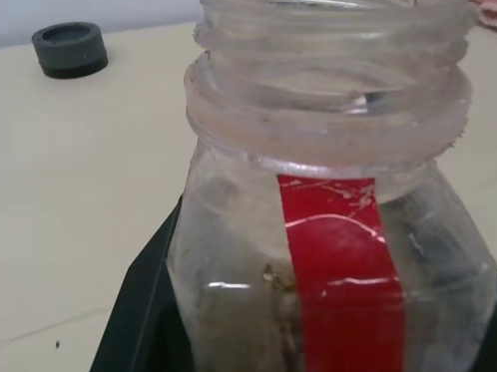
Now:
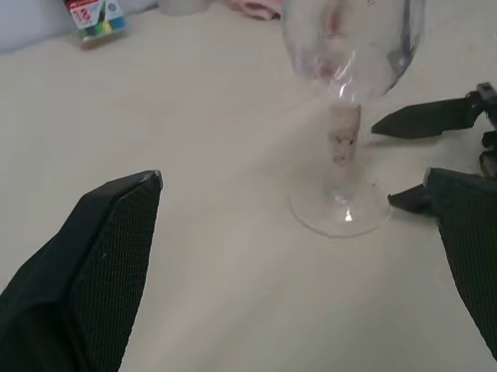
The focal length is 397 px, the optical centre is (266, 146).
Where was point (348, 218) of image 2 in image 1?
out of view
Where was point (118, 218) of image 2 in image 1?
on the gripper
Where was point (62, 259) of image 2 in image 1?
on the gripper
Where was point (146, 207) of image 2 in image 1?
on the gripper
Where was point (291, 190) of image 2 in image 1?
out of view
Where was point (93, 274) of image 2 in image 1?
on the gripper
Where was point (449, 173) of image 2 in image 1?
on the gripper
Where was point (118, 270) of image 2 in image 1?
on the gripper
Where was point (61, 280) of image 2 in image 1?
on the gripper
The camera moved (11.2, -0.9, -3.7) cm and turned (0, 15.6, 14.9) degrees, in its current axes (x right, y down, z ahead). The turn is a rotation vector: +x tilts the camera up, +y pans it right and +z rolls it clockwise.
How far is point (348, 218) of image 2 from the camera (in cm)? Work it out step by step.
Match in image 1: out of view, so can't triangulate
Depth: about 26.5 cm
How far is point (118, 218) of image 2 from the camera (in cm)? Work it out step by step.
Match in image 1: it moves with the camera, so can't triangulate
Depth: about 7.4 cm
